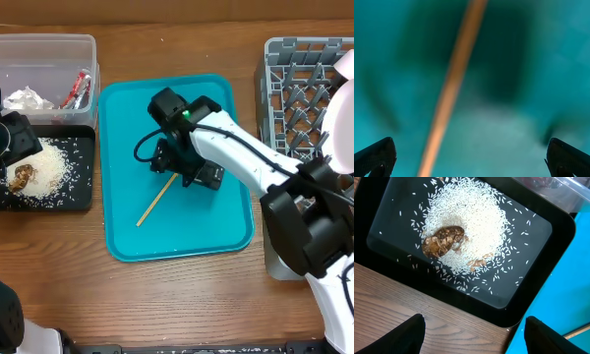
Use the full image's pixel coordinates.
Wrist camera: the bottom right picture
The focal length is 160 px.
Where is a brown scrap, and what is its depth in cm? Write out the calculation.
Location: (442, 241)
Edges: (423, 253), (462, 228)
Span in the image = √((462 - 423)² + (253 - 228)²) = 46 px
True span ≈ 6.7 cm
Distance = focal length · true span / span in the image = 160 · 6.7 / 46 = 23.3 cm
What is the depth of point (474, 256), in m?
0.249
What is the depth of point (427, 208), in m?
0.230
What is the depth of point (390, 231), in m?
0.235
